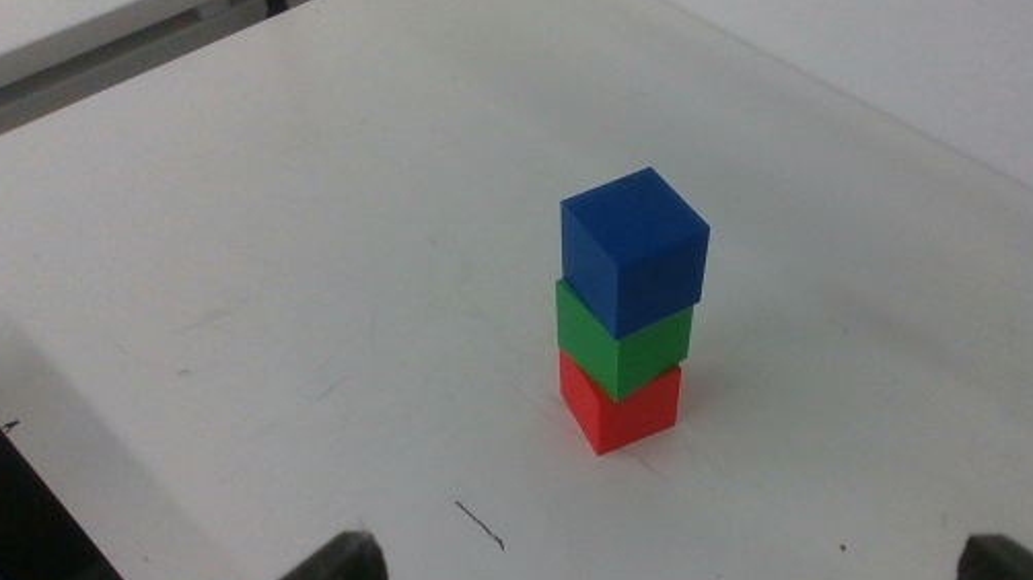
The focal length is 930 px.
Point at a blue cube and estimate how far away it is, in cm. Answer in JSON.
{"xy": [632, 227], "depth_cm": 40.4}
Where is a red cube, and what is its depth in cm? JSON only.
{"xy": [622, 420], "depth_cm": 50.3}
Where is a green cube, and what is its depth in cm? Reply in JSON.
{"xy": [628, 360], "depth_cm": 45.0}
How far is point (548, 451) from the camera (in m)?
0.515
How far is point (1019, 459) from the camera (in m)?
0.531
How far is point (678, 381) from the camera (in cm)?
49.8
